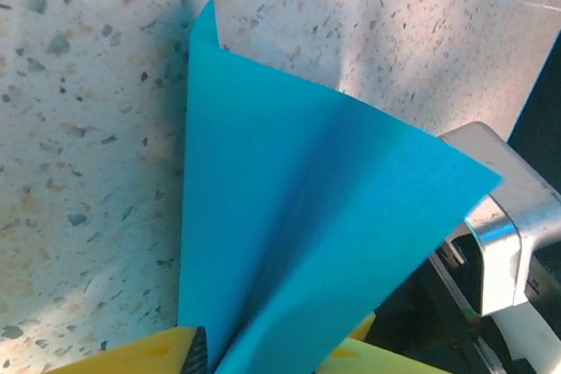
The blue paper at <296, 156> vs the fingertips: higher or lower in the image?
higher
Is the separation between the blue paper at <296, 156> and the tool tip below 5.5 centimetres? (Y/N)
Y
